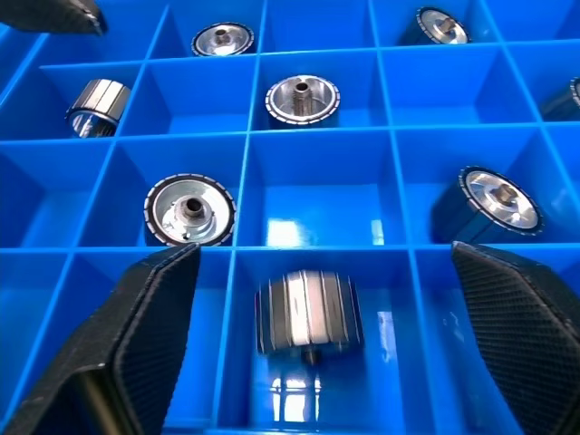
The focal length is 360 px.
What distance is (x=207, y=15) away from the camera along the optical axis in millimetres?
188

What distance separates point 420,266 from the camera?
0.387 ft

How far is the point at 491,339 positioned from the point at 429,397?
2.4cm

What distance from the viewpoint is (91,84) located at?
162 mm

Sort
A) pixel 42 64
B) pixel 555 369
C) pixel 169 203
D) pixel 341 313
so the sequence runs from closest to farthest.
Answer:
pixel 555 369, pixel 341 313, pixel 169 203, pixel 42 64

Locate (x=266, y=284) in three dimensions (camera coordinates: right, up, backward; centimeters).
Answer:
(-0.6, -2.2, -12.0)

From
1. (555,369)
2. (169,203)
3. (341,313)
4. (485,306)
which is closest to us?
(555,369)

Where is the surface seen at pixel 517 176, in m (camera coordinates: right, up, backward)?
(0.093, 0.018, -0.142)

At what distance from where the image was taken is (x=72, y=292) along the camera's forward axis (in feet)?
0.372

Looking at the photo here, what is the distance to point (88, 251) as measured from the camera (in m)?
0.115

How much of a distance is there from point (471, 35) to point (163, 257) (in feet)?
0.594

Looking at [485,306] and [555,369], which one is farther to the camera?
[485,306]

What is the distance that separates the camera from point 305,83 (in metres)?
0.161

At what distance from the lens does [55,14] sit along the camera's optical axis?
0.301ft

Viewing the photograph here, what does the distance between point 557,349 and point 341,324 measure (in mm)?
55

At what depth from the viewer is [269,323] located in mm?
112

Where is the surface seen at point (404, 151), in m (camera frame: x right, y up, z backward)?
(0.048, 0.027, -0.141)

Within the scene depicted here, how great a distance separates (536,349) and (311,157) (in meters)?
0.101

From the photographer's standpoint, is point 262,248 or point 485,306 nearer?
point 485,306

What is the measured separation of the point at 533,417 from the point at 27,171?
0.192 meters

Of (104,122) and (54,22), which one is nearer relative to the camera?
(54,22)

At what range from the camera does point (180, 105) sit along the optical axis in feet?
0.595

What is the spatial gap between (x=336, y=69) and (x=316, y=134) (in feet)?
0.147
